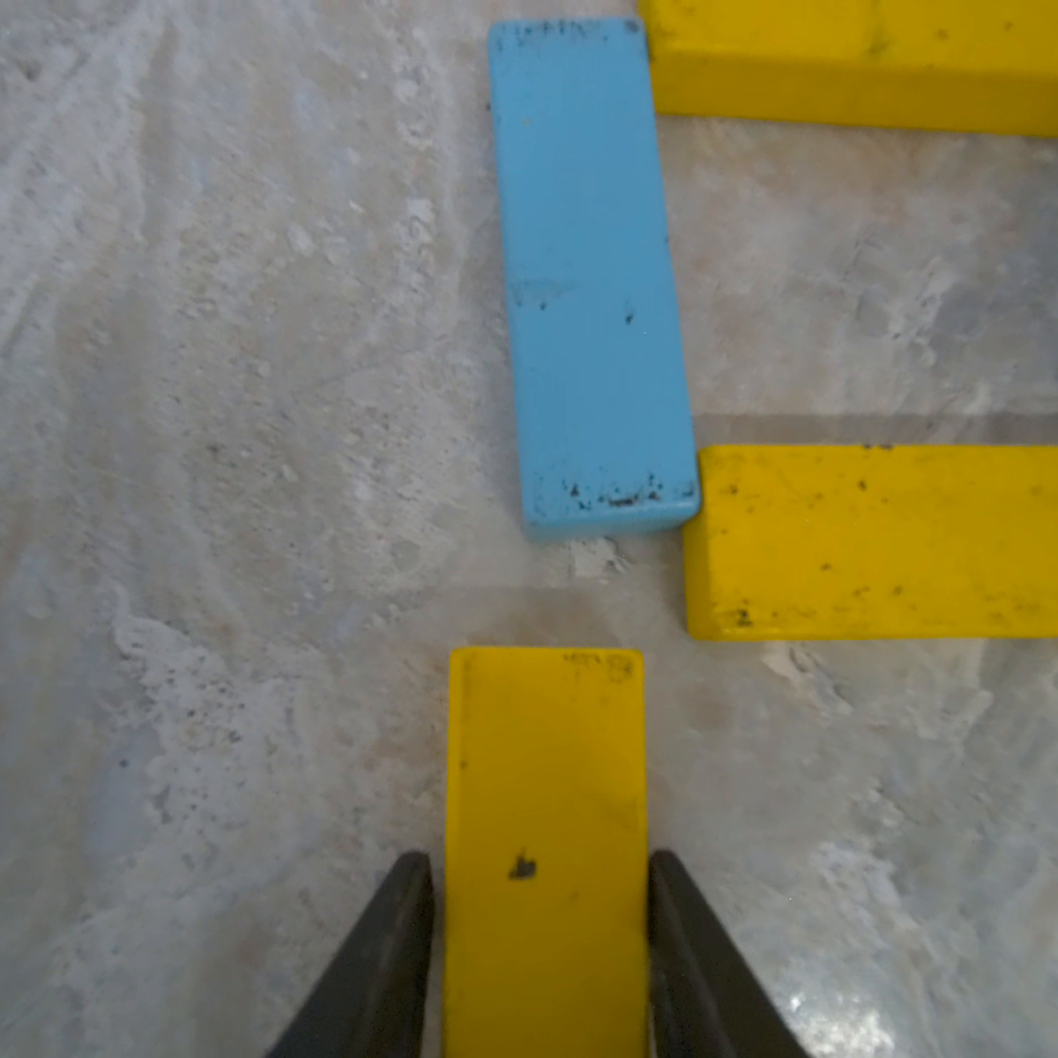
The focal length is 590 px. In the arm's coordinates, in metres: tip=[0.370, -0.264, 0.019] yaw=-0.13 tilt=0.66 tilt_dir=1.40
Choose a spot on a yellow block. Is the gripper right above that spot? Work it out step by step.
Yellow block: pixel (545, 749)
Going straight down, the gripper lands at: (541, 874)
Error right in the image ≈ -0.001 m
Error up in the image ≈ 0.020 m
Image right, in the arm's axes = (cos(yaw), sin(yaw)) = (cos(-0.13), sin(-0.13)) = (0.992, -0.130)
Image up, in the arm's axes = (-sin(yaw), cos(yaw)) = (0.130, 0.992)
Move = error right × image right + error up × image up = -0.001 × (0.992, -0.130) + 0.020 × (0.130, 0.992) = (0.002, 0.020) m
New position = tip + move = (0.370, -0.264) + (0.002, 0.020) = (0.372, -0.244) m
Length of the move = √(0.002² + 0.020²) = 0.02010 m
Lined up (within 0.02 m)? 0.02010 ≥ 0.02, so no
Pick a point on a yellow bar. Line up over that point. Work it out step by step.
Yellow bar: pixel (970, 540)
Going straight down, the gripper lands at: (541, 874)
Error right in the image ≈ 0.068 m
Error up in the image ≈ 0.049 m
Image right, in the arm's axes = (cos(yaw), sin(yaw)) = (cos(-0.13), sin(-0.13)) = (0.992, -0.130)
Image up, in the arm's axes = (-sin(yaw), cos(yaw)) = (0.130, 0.992)
Move = error right × image right + error up × image up = 0.068 × (0.992, -0.130) + 0.049 × (0.130, 0.992) = (0.074, 0.040) m
New position = tip + move = (0.370, -0.264) + (0.074, 0.040) = (0.444, -0.224) m
Length of the move = √(0.074² + 0.040²) = 0.084 m
Lined up before the move (within 0.02 m)? 0.084 ≥ 0.02, so no
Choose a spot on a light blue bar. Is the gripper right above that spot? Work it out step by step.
Light blue bar: pixel (590, 276)
Going straight down, the gripper lands at: (541, 874)
Error right in the image ≈ 0.007 m
Error up in the image ≈ 0.091 m
Image right, in the arm's axes = (cos(yaw), sin(yaw)) = (cos(-0.13), sin(-0.13)) = (0.992, -0.130)
Image up, in the arm's axes = (-sin(yaw), cos(yaw)) = (0.130, 0.992)
Move = error right × image right + error up × image up = 0.007 × (0.992, -0.130) + 0.091 × (0.130, 0.992) = (0.019, 0.089) m
New position = tip + move = (0.370, -0.264) + (0.019, 0.089) = (0.389, -0.175) m
Length of the move = √(0.019² + 0.089²) = 0.091 m
Lined up (within 0.02 m)? 0.091 ≥ 0.02, so no
